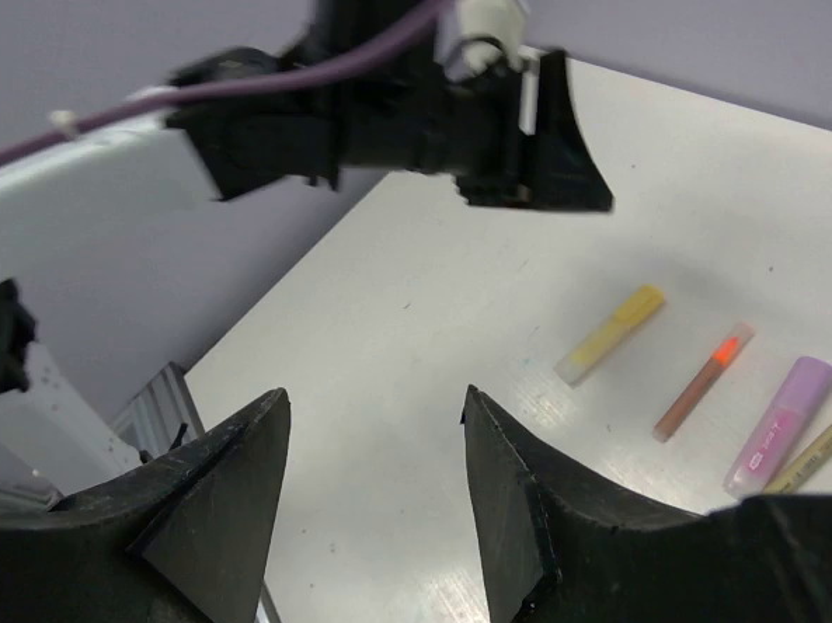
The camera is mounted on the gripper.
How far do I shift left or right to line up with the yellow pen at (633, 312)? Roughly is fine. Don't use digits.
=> right: nine inches
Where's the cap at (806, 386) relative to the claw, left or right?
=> right
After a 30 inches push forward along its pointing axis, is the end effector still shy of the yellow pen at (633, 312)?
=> no
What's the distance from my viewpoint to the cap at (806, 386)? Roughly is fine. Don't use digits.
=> sixteen inches
